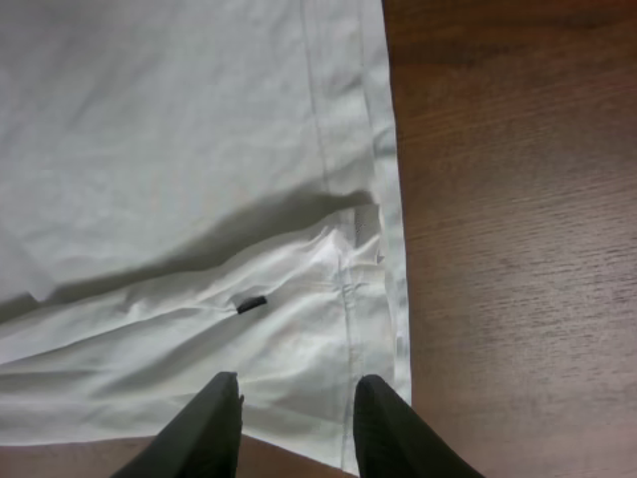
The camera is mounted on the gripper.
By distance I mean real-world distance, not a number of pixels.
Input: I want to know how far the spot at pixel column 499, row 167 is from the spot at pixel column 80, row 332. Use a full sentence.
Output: The vector from the spot at pixel column 499, row 167 to the spot at pixel column 80, row 332 has a length of 25.8 centimetres.
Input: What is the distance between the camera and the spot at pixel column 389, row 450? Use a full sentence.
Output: The distance from the camera to the spot at pixel column 389, row 450 is 7.1 centimetres.
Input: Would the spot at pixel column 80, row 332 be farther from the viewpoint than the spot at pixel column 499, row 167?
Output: Yes.
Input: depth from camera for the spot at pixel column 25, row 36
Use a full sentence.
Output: The range from the camera to the spot at pixel column 25, row 36 is 20.2 centimetres.
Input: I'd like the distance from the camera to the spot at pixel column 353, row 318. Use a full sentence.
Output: From the lens, the spot at pixel column 353, row 318 is about 24.6 centimetres away.
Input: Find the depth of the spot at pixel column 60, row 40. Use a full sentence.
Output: The depth of the spot at pixel column 60, row 40 is 20.2 centimetres.
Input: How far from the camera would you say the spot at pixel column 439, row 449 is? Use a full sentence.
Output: The spot at pixel column 439, row 449 sits 6.2 centimetres from the camera.
